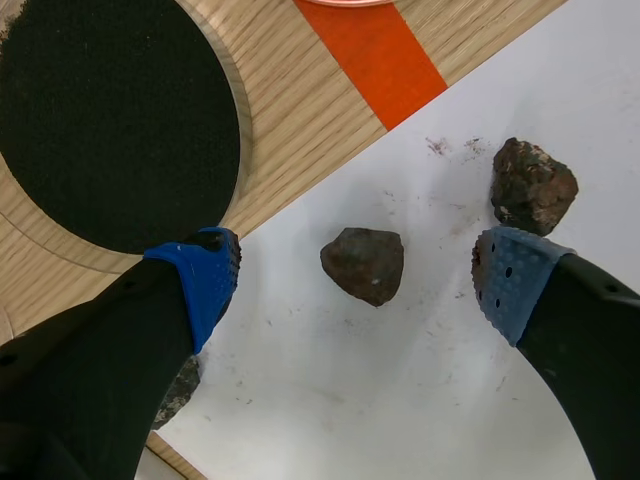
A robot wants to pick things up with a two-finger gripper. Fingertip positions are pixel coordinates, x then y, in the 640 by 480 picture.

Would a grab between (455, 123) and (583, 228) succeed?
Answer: Yes

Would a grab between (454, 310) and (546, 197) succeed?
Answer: No

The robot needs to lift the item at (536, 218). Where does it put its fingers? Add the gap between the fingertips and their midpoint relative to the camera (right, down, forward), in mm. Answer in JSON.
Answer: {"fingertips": [[464, 244], [574, 116]], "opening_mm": 44, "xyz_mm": [54, -17, 110]}

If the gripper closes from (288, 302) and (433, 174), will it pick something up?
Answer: Yes

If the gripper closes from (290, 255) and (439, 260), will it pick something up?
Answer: Yes

